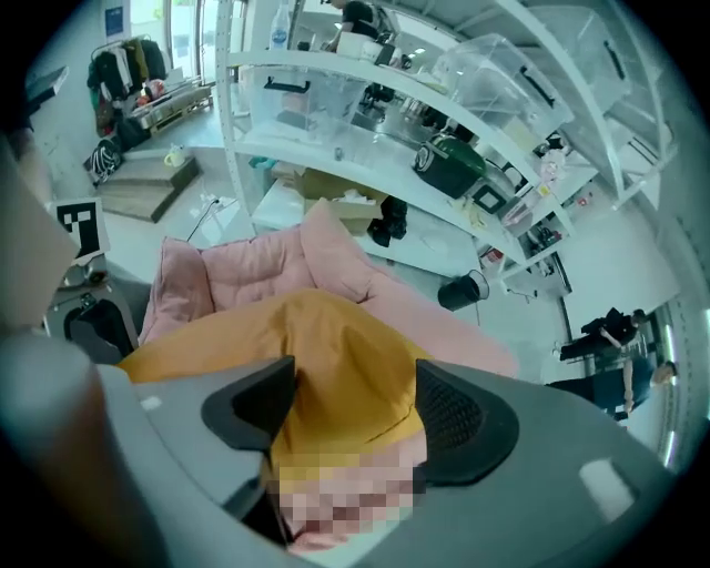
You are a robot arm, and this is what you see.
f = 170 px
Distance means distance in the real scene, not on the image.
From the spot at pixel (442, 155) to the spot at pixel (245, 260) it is 95.7 cm.
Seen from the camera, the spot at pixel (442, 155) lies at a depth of 63.0 cm.
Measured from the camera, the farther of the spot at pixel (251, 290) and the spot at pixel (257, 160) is the spot at pixel (257, 160).
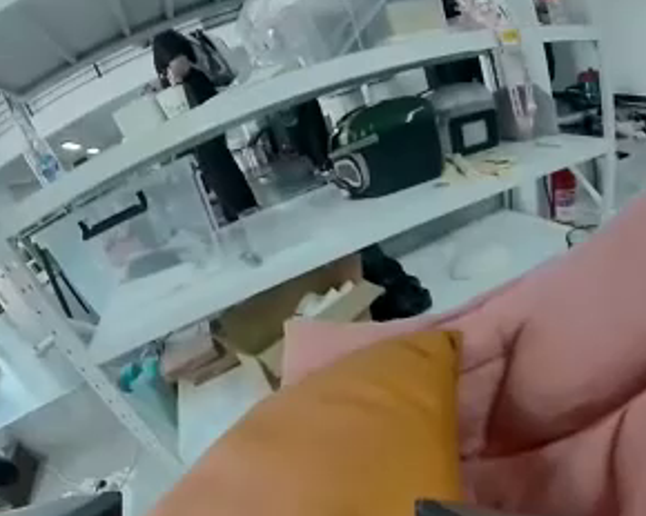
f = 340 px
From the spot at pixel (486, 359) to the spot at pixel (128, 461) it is 143.7 cm.
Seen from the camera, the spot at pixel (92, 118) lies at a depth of 446.2 cm.
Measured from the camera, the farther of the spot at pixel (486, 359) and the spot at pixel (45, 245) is the spot at pixel (45, 245).
